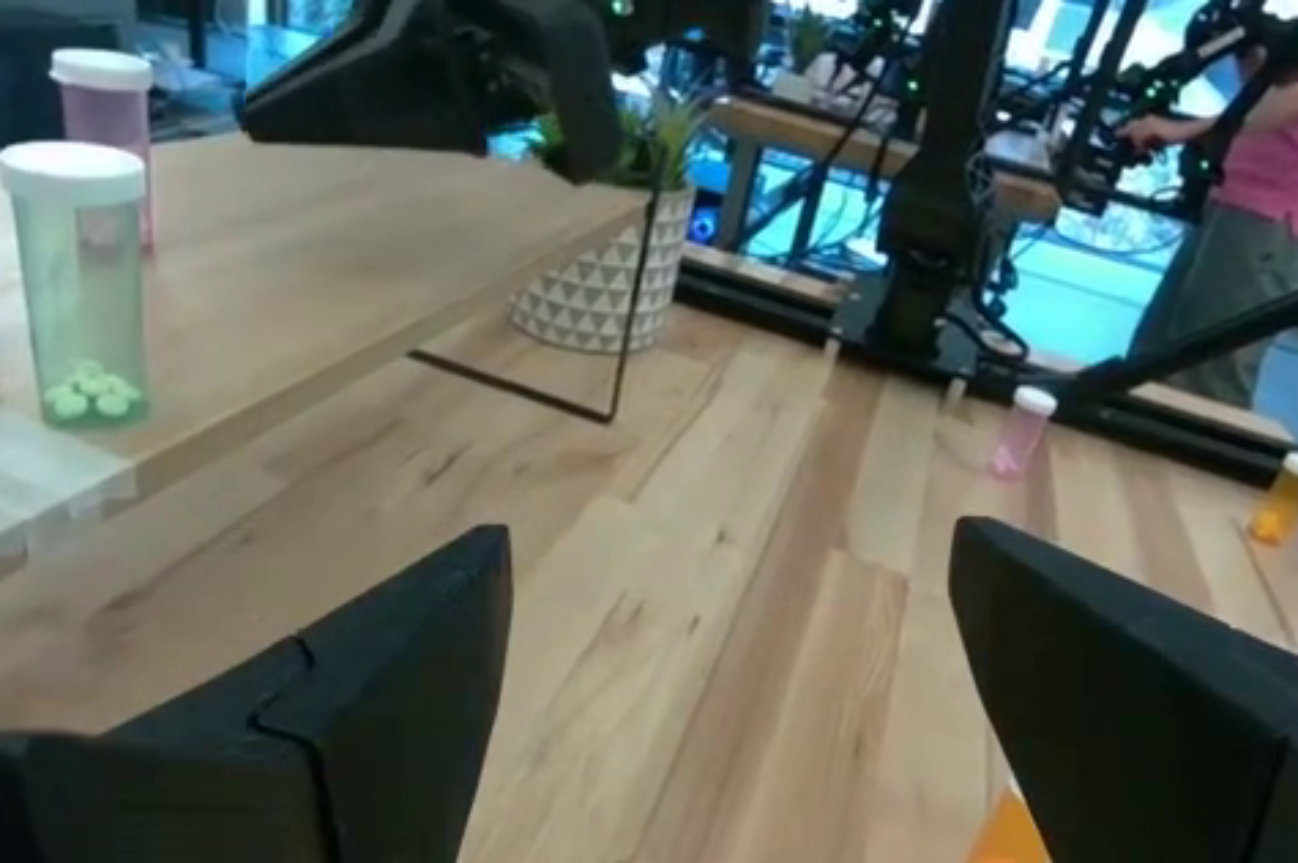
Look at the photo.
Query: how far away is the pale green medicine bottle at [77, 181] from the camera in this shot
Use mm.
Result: 184
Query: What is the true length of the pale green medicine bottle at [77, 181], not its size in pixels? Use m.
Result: 0.065
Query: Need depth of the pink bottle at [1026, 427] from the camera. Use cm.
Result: 61.4
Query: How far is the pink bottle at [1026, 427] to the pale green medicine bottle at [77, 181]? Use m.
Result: 0.578
